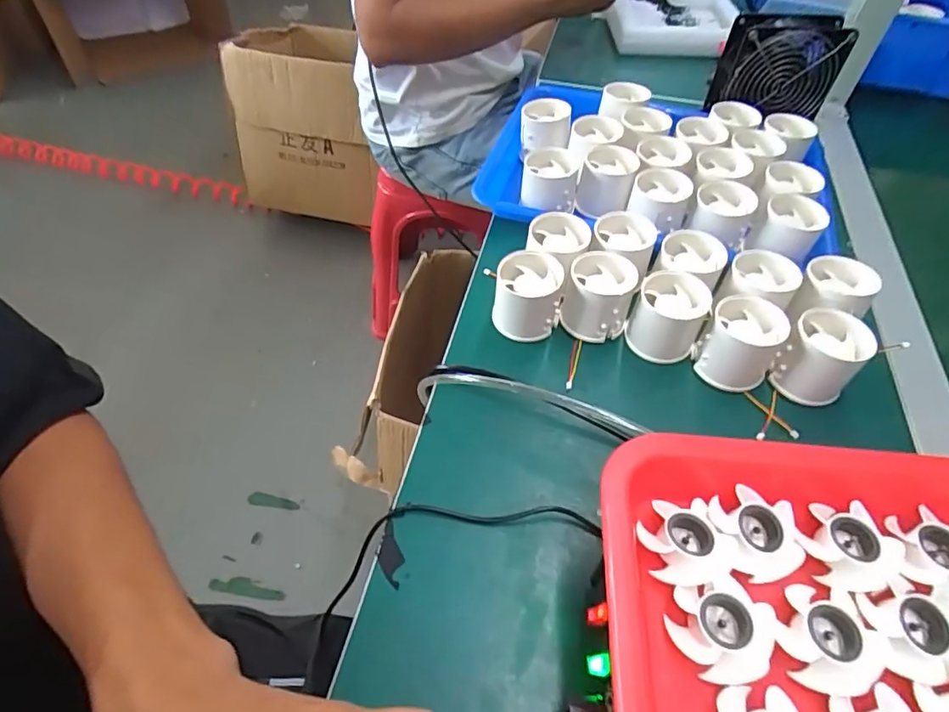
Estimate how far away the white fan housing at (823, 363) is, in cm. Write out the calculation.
Edges: (852, 315), (791, 401)
True span ~ 7.8 cm
Span in pixels = sqrt((852 - 791)**2 + (401 - 315)**2) = 105 px
Focal length ~ 540 px
Depth = focal length * true span / span in pixels = 540 * 7.8 / 105 = 40.1 cm
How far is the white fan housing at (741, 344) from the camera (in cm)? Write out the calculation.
Edges: (761, 298), (723, 391)
True span ~ 7.6 cm
Span in pixels = sqrt((761 - 723)**2 + (391 - 298)**2) = 100 px
Depth = focal length * true span / span in pixels = 540 * 7.6 / 100 = 41.0 cm
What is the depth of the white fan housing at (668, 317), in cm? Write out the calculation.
Edges: (685, 272), (652, 363)
True span ~ 7.7 cm
Span in pixels = sqrt((685 - 652)**2 + (363 - 272)**2) = 97 px
Depth = focal length * true span / span in pixels = 540 * 7.7 / 97 = 42.9 cm
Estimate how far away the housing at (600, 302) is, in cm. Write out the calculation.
Edges: (611, 252), (587, 342)
True span ~ 7.5 cm
Span in pixels = sqrt((611 - 587)**2 + (342 - 252)**2) = 93 px
Depth = focal length * true span / span in pixels = 540 * 7.5 / 93 = 43.5 cm
